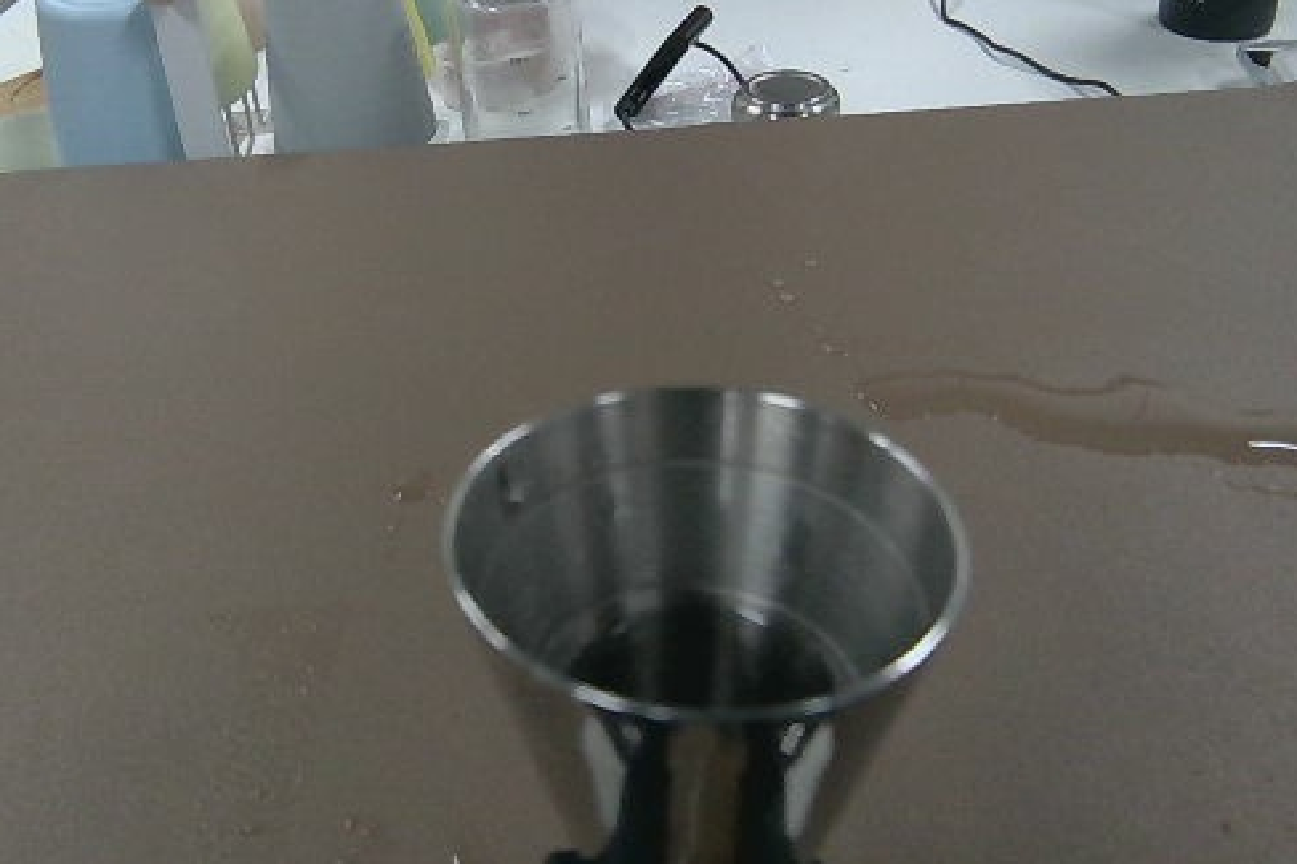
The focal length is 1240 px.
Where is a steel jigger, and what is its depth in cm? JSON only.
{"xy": [705, 602], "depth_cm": 20.5}
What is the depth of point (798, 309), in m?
0.380
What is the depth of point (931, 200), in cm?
43.2
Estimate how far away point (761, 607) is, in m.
0.204
